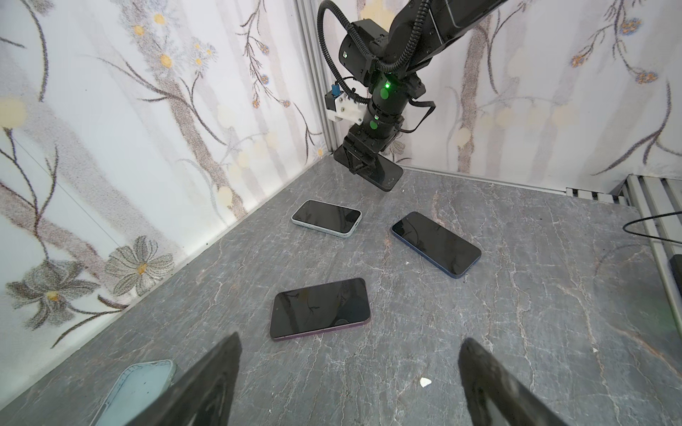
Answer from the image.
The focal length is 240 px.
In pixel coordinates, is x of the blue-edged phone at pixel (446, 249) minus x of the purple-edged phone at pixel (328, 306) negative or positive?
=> positive
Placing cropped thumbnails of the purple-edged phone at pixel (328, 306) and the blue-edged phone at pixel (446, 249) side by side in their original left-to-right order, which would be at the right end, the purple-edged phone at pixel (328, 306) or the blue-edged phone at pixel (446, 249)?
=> the blue-edged phone
